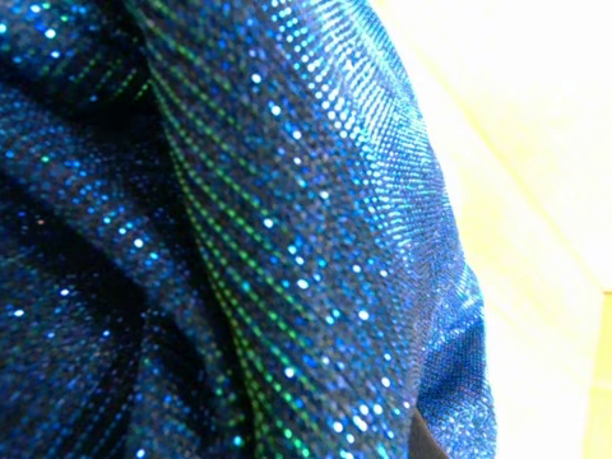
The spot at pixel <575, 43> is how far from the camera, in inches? Approximately 13.7 inches
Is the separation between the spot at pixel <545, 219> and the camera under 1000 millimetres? Yep
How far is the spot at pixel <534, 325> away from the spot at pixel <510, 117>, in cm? Approximately 28.9 centimetres
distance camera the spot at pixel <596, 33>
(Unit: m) Approximately 0.335 metres
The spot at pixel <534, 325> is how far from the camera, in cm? Approximately 54.7 centimetres
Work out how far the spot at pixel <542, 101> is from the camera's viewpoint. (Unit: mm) Approximately 414 millimetres
